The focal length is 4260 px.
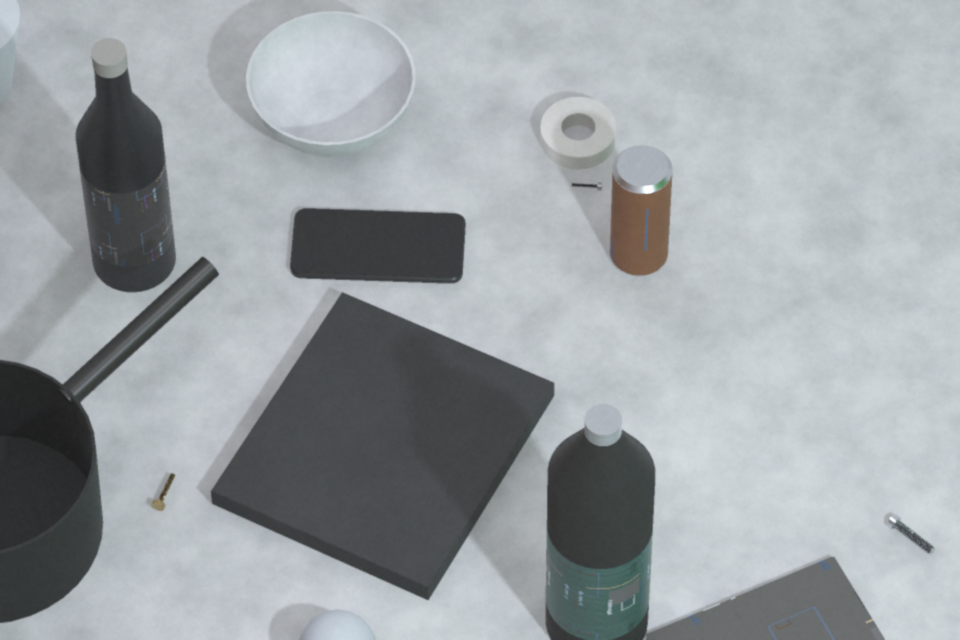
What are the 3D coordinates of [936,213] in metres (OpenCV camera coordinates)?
(0.417, -0.097, 3.890)

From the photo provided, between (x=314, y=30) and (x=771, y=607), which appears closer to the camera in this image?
(x=771, y=607)

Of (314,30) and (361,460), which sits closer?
(361,460)

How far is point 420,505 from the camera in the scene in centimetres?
368.6

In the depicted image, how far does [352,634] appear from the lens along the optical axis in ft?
11.695

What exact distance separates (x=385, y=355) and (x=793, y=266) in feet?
1.262

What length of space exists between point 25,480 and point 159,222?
0.852 ft

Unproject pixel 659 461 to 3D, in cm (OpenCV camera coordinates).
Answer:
(15.8, 12.4, 373.7)

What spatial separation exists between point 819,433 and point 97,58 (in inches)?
28.17

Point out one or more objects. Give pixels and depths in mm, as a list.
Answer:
- bolt (159, 501): 3702 mm
- bottle (599, 532): 3446 mm

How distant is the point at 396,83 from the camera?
3.946 meters

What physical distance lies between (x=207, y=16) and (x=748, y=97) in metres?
0.517

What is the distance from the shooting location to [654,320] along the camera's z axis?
382.3 cm

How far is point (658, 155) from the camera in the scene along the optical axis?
12.341ft

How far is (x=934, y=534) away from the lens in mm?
3693

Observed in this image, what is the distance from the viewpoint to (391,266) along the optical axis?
3.849m

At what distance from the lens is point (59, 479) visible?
3.725 metres
